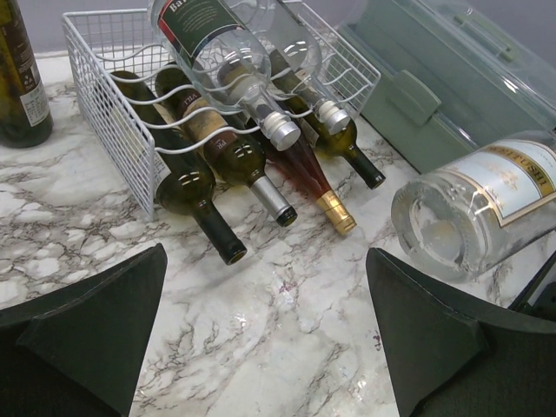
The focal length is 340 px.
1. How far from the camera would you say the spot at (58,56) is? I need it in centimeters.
53.4
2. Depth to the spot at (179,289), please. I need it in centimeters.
39.3
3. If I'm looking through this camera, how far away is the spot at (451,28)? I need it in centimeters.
53.1
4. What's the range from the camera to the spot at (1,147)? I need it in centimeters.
42.1
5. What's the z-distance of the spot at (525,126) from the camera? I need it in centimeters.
49.5
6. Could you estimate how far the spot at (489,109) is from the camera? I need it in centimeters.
51.8
